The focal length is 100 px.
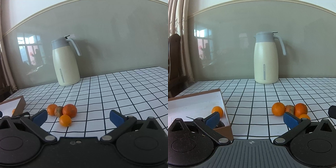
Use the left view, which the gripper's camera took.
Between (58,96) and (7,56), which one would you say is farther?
(7,56)

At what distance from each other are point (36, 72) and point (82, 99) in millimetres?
499

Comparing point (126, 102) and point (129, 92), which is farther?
point (129, 92)

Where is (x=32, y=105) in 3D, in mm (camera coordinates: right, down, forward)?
(-229, 96, 383)

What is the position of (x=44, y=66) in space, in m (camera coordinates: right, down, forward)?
(-0.287, -0.128, 0.651)

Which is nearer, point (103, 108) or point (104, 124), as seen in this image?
point (104, 124)

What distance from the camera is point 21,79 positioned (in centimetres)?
70.6

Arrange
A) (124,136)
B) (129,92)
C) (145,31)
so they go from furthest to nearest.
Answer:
(145,31)
(129,92)
(124,136)

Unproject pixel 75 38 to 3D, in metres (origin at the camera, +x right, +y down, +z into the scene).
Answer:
(-0.049, -0.295, 0.569)

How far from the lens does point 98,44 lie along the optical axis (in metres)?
0.570

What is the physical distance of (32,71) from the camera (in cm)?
67.1

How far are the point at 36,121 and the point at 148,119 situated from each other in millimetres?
116

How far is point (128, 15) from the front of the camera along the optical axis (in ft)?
1.556

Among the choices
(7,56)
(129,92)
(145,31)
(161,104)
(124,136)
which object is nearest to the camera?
(124,136)

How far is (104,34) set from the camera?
544 mm

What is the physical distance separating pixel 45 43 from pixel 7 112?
50.3 centimetres

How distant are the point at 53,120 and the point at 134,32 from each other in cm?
67.1

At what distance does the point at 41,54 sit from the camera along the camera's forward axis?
0.623m

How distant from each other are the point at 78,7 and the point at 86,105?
24.04 inches

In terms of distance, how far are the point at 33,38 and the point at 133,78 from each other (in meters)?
0.705

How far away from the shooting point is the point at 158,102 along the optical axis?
0.739 ft

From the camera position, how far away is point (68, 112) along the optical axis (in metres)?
0.252

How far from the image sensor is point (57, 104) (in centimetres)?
35.9
